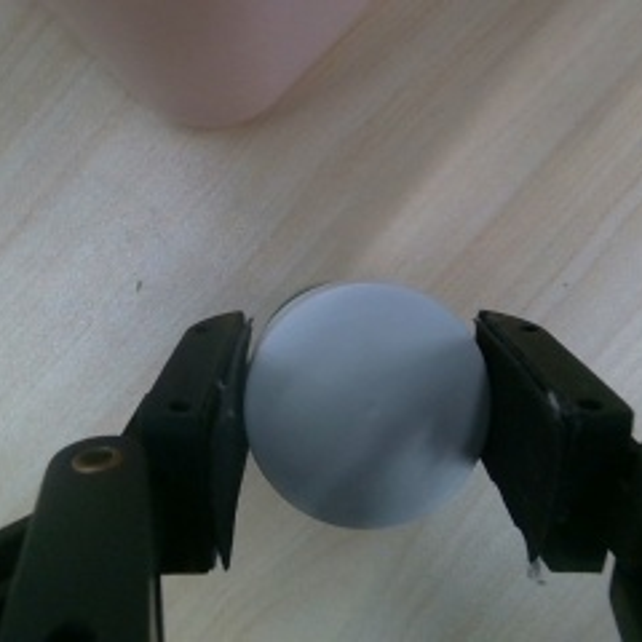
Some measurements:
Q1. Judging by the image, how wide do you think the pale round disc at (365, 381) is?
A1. Approximately 1.5 inches

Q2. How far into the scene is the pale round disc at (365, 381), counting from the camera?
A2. Approximately 3.6 inches

